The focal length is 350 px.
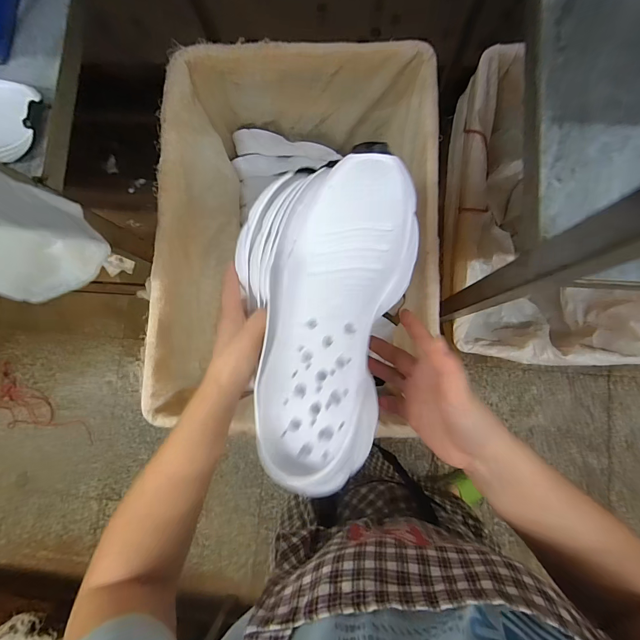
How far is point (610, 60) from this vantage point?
39.9 cm

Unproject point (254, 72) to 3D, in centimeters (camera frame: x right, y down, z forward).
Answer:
(-11.7, -44.9, 65.1)

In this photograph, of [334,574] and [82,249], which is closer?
[334,574]

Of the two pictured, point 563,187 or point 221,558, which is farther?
point 221,558

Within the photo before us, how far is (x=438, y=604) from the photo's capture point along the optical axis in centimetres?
21.2

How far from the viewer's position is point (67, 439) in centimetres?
144.7

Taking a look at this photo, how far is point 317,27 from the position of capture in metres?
1.10

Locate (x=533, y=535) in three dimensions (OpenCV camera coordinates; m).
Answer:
(0.179, 0.180, 0.287)

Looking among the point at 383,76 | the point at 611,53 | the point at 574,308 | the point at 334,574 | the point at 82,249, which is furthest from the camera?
the point at 574,308

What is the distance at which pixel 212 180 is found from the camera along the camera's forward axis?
69.1cm

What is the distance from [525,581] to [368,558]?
0.342ft

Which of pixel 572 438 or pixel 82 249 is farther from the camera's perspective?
pixel 572 438

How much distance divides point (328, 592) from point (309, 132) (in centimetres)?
83.7

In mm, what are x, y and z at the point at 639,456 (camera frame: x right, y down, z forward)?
(1130, 481, 1200)

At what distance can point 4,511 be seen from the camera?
1452 mm

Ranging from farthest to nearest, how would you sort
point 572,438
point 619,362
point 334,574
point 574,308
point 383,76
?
point 572,438 > point 574,308 > point 619,362 > point 383,76 > point 334,574

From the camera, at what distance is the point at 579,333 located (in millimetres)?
883

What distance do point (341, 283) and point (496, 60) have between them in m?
0.77

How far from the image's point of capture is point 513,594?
21.3 cm

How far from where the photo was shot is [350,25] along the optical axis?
3.519ft

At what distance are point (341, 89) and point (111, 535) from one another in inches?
29.92

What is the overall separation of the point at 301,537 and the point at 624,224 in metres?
0.39

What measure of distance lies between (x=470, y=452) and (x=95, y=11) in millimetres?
1464
